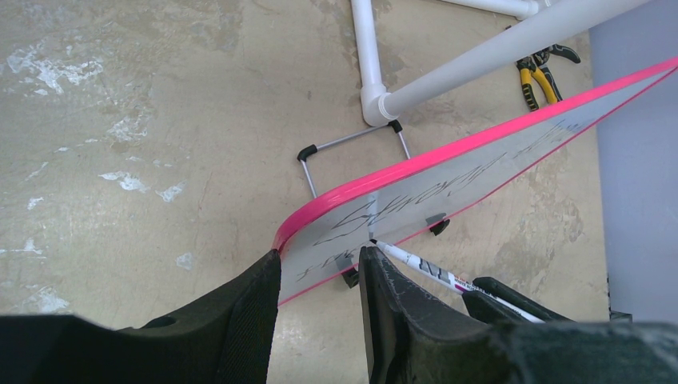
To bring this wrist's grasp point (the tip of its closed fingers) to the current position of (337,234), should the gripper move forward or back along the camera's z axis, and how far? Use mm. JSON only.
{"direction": "forward", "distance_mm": 30}

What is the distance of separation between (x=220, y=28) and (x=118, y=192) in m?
0.204

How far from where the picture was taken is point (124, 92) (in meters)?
0.331

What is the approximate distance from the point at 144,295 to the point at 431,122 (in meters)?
0.417

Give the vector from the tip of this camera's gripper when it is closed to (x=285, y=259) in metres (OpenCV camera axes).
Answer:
(-0.021, 0.007, 0.017)

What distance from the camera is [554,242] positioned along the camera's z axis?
613 mm

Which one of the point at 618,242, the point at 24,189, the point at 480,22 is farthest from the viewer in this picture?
the point at 618,242

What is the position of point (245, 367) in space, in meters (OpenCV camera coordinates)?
(-0.026, 0.045, 0.088)

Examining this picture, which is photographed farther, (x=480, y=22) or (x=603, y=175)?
(x=603, y=175)

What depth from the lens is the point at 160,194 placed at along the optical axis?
33.9cm

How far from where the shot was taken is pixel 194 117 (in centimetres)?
35.8

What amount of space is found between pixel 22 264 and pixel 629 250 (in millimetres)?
948

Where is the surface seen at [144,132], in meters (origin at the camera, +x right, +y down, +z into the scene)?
(-0.198, -0.062, 0.337)

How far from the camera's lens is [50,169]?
0.991ft

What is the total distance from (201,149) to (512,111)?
1.644 feet

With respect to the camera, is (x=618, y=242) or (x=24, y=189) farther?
(x=618, y=242)

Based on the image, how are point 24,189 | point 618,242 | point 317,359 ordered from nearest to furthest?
1. point 24,189
2. point 317,359
3. point 618,242

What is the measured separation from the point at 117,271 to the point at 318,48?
13.04 inches

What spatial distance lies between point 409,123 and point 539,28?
0.250 meters

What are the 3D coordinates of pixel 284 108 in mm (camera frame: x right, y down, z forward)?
(-71, -102, 403)

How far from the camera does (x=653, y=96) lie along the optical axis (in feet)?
2.175

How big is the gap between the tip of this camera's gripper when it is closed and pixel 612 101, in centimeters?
24.7

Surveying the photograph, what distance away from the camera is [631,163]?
0.693 metres

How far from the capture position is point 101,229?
0.316m

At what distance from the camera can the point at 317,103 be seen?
423mm

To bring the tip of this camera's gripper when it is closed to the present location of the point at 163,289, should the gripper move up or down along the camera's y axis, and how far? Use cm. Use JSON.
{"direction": "down", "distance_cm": 6.8}

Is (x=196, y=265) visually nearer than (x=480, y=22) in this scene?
Yes
